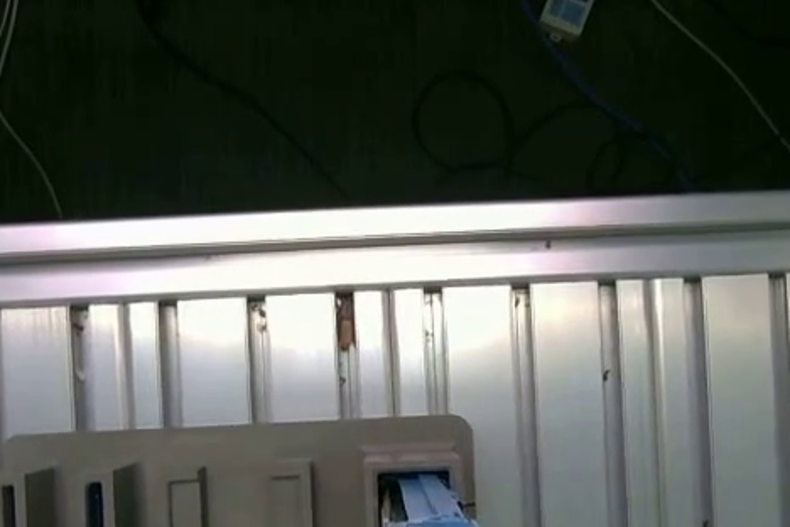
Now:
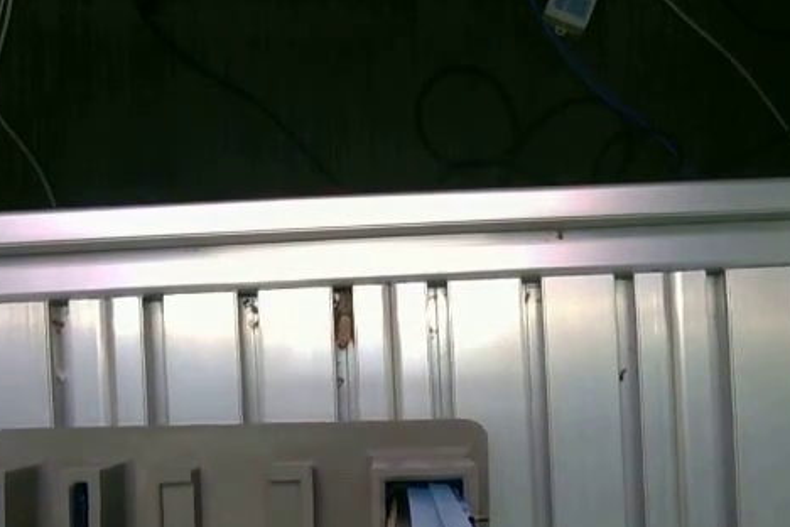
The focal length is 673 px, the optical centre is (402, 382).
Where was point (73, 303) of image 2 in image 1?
[93, 308]
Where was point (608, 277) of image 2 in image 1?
[592, 284]
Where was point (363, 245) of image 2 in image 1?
[364, 254]
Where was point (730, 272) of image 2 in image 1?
[706, 280]
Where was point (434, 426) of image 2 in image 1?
[423, 421]
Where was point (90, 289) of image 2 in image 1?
[108, 295]
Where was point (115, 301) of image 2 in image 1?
[132, 306]
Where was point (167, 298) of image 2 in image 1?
[181, 303]
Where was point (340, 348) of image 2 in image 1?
[342, 350]
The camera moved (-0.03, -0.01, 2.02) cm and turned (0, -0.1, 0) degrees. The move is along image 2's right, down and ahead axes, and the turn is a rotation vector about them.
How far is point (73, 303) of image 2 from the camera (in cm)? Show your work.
In image 1: (93, 308)
Lens distortion: small
Corrected for the turn = (93, 308) rotated by (0, 0.1, 0) degrees = (94, 308)
Shift in x = 94 - 73 = 21 px
Pixels from centre = 94 - 402 = -308 px
Depth = (focal length · move right - pixels from centre · move ahead) / shift = (673 · (-0.03) - (-308) · 2.02) / 21 = (-20.19 - (-622.16)) / 21 = 601.97 / 21 = 28.7 cm
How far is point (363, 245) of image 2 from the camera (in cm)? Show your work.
In image 1: (364, 254)
Lens distortion: small
Corrected for the turn = (364, 254) rotated by (0, 0.1, 0) degrees = (365, 254)
Shift in y = 254 - 245 = 9 px, too small to triangulate
Depth by eye ≈ 28.4 cm
